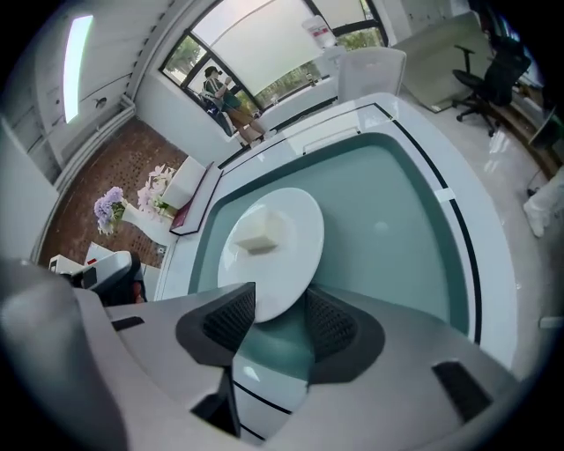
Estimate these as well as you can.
Pixel (206, 280) appears at a camera distance of twenty-one centimetres.
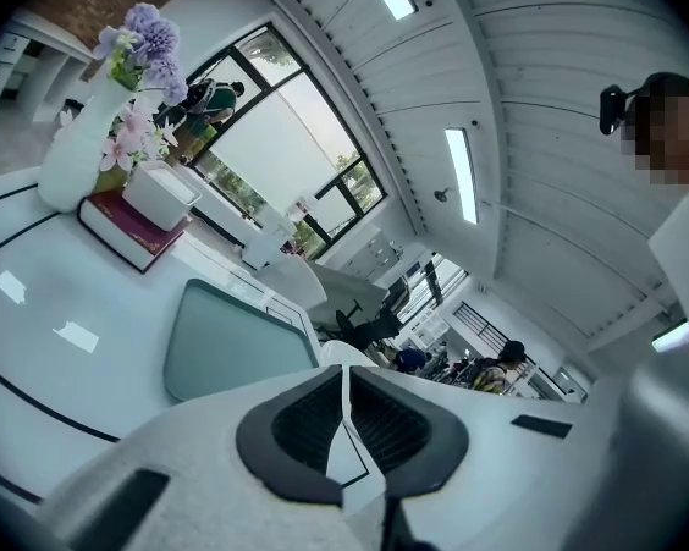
Pixel (342, 271) appears at a camera distance of three hundred seventeen centimetres.
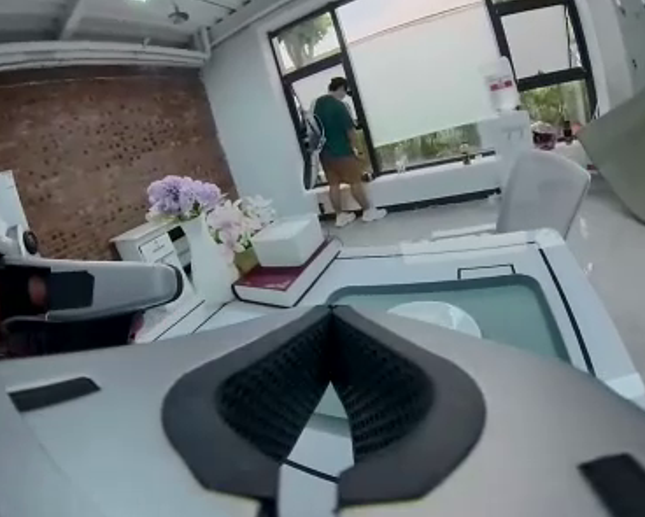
Pixel (454, 62) appears at a camera distance of two hundred nine centimetres.
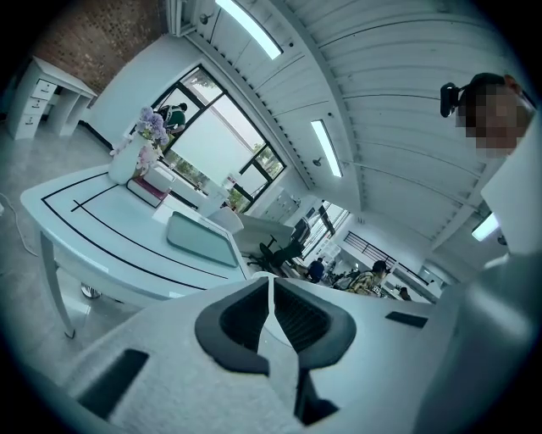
Pixel (270, 222) appears at a camera distance of three hundred thirty-four centimetres.
